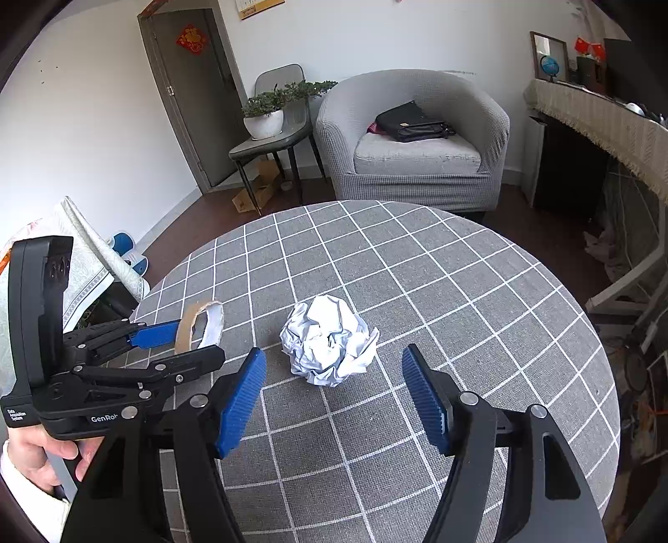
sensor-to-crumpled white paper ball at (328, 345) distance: 13.6 centimetres
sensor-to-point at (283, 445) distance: 13.1 centimetres
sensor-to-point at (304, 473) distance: 11.6 centimetres
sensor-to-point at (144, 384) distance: 10.0 centimetres
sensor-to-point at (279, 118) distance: 114.9 centimetres
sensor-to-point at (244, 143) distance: 125.4 centimetres
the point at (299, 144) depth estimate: 151.7 centimetres
